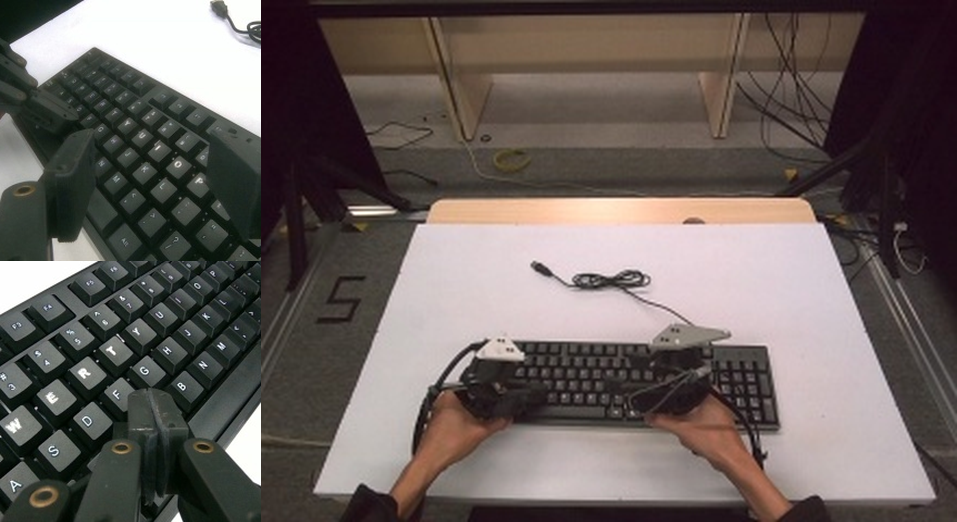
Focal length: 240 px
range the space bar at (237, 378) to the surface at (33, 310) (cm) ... 11.4
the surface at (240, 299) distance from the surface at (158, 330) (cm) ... 6.3
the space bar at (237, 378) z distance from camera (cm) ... 13.3
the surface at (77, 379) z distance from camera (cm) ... 11.2
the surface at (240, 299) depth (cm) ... 15.5
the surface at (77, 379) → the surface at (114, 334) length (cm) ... 3.5
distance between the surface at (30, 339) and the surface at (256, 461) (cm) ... 13.7
